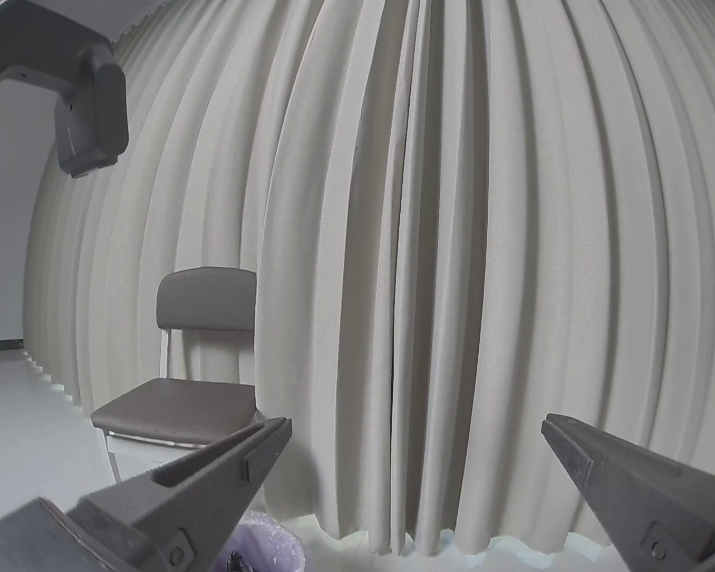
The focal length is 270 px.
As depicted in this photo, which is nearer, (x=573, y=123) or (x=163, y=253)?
(x=573, y=123)

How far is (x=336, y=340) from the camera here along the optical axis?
25.43 inches

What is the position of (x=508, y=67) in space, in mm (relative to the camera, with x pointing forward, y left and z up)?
(567, -394, 627)

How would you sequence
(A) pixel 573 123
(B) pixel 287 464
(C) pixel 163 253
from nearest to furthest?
(A) pixel 573 123 < (B) pixel 287 464 < (C) pixel 163 253

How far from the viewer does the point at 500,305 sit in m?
0.563

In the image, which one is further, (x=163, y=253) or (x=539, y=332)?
(x=163, y=253)

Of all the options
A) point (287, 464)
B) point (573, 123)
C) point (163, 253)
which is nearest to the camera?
point (573, 123)

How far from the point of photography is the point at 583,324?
0.482 metres

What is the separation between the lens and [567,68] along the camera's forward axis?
19.41 inches

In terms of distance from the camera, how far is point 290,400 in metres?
0.728

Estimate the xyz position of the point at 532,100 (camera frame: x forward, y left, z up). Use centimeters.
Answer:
(56.3, -45.7, 52.1)

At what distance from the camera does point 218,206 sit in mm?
917

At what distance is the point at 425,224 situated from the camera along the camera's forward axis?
0.635 meters

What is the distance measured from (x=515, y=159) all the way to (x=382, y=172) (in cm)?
33.8

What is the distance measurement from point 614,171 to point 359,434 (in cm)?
94.5

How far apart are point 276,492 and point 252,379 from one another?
380 mm

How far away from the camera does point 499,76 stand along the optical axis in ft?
1.902

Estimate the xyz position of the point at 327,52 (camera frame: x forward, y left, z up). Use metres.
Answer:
(0.747, 0.132, 0.761)

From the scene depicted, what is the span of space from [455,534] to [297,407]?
585mm

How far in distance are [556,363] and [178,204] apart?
4.334ft

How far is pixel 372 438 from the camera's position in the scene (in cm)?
59.5

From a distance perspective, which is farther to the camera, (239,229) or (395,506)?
(239,229)

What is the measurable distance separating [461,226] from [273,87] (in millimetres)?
874
